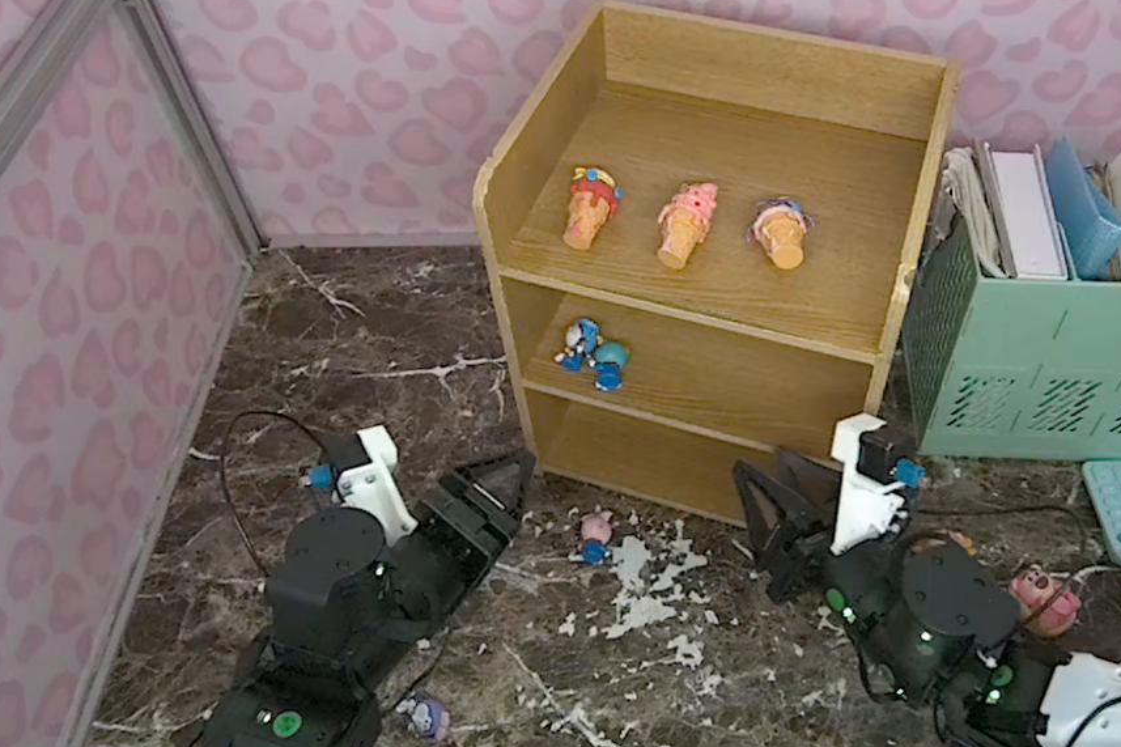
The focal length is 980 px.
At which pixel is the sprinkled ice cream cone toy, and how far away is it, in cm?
(595, 196), 77.2 cm
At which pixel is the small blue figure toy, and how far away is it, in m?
(581, 338), 0.884 m
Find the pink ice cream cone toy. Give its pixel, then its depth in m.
(682, 221), 0.757 m
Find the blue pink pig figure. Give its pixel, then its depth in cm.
(597, 526), 95.5 cm
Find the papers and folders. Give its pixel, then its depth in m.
(1043, 211), 0.881 m
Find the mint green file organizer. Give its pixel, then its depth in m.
(1002, 365), 0.909 m
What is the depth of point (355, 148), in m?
1.172
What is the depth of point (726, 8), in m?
1.044
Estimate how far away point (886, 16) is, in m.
1.050
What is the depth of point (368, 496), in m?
0.703
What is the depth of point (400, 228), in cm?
126.6
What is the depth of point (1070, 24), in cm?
105.7
